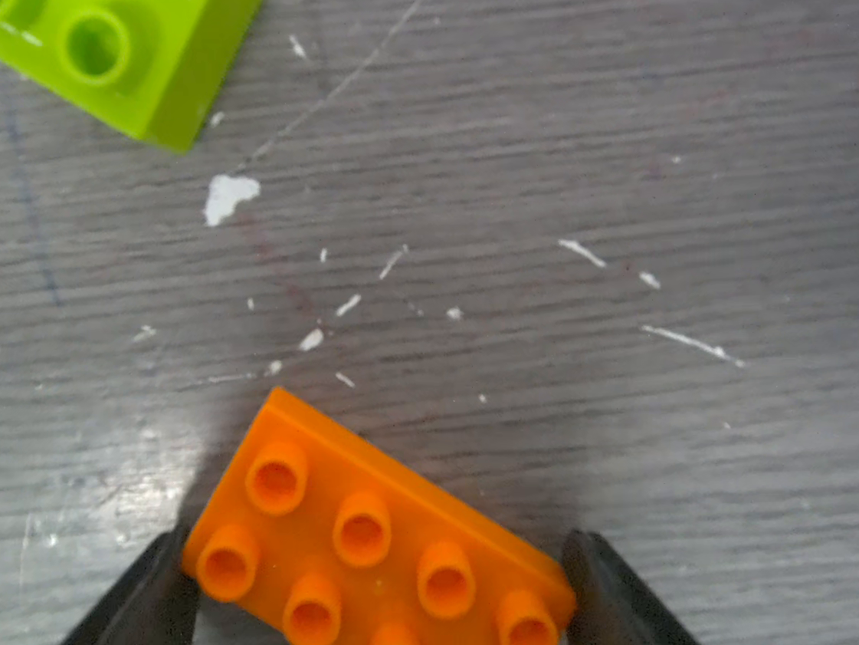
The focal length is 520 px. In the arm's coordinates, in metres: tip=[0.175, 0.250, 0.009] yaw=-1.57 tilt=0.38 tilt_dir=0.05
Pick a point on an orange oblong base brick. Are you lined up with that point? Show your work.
Orange oblong base brick: at (378, 569)
Spot straight below the gripper: (398, 557)
Offset right in the image ~ -0.003 m
Offset up in the image ~ 0.005 m (measured in the arm's xy plane; from this camera angle, the point appears below the landing spot)
Image right, in the arm's axes = (cos(yaw), sin(yaw)) = (cos(-1.57), sin(-1.57)) = (0.001, -1.000)
Image up, in the arm's axes = (-sin(yaw), cos(yaw)) = (1.000, 0.001)
Move = offset right * image right + offset up * image up = -0.003 * (0.001, -1.000) + 0.005 * (1.000, 0.001) = (0.005, 0.003) m
Target = tip + move = (0.175, 0.250) + (0.005, 0.003) = (0.180, 0.253) m
Length of the move = sqrt(0.005**2 + 0.003**2) = 0.006 m
Lined up (within 0.02 m)? 0.006 < 0.02, so yes
